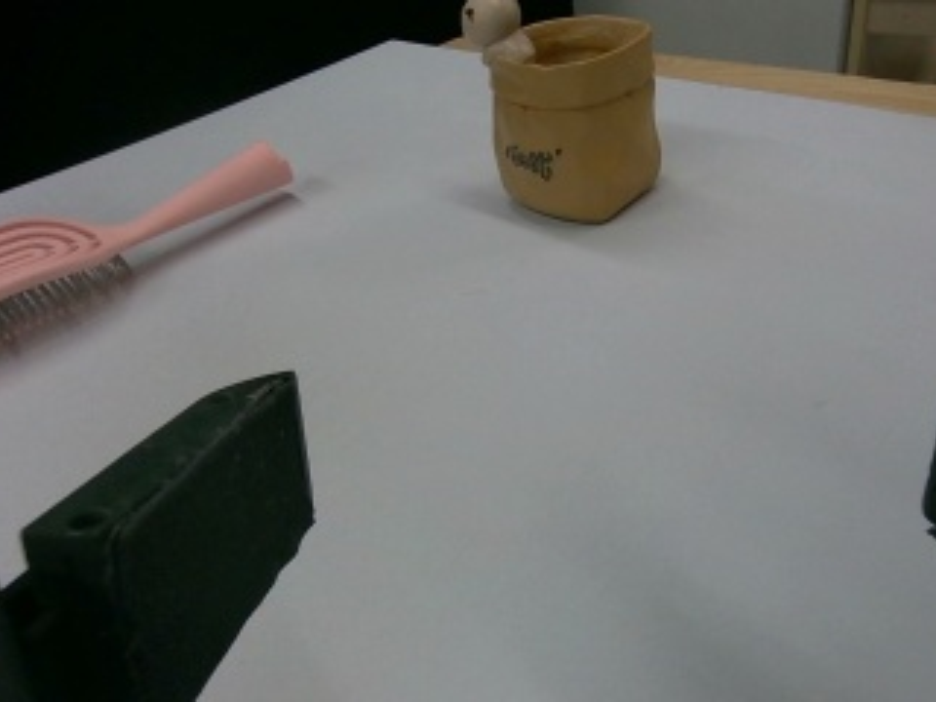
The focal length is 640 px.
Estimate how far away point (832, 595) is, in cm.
15.7
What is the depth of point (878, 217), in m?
0.278
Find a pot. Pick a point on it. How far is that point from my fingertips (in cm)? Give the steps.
Where the fingertips would meet: at (607, 387), depth: about 11.2 cm
Pot: at (574, 118), depth: about 27.7 cm
Ahead = object depth - fingertip depth = 27.7 - 11.2 = 16.5 cm
Right of the fingertips: about -0.1 cm
Down from the fingertips: about -10.7 cm
Total distance = sqrt(ahead^2 + right^2 + down^2) = sqrt(16.5^2 + (-0.1)^2 + (-10.7)^2) = 19.7 cm
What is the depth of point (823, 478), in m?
0.183
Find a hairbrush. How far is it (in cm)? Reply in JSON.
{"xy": [71, 255], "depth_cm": 32.1}
